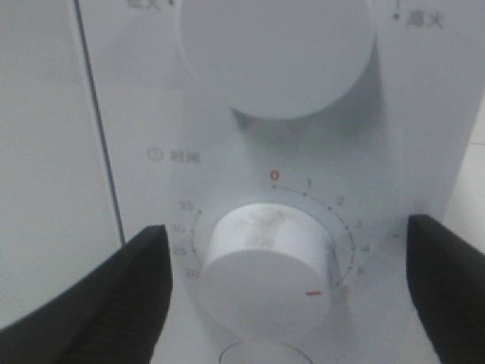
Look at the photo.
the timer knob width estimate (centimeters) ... 3.5
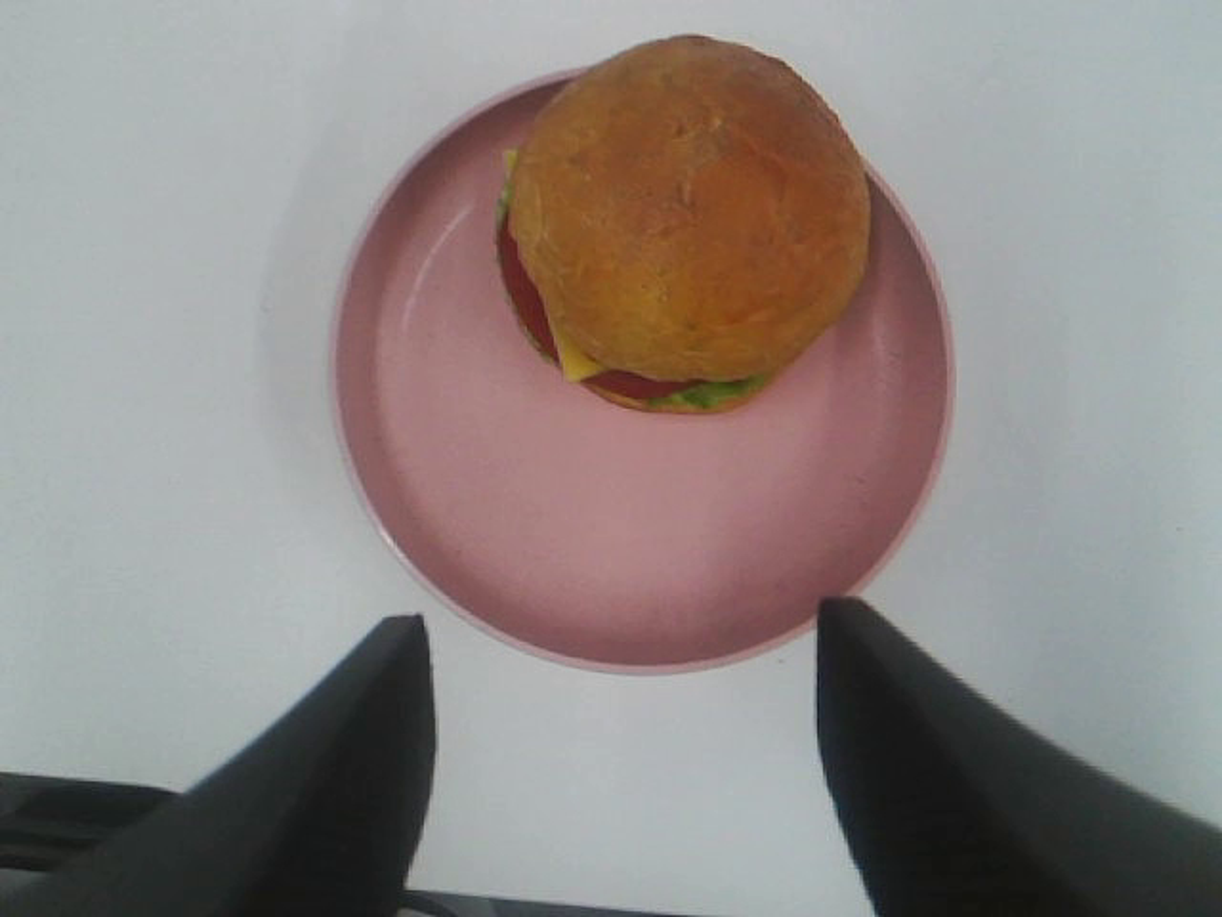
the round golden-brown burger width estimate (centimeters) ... 11.4
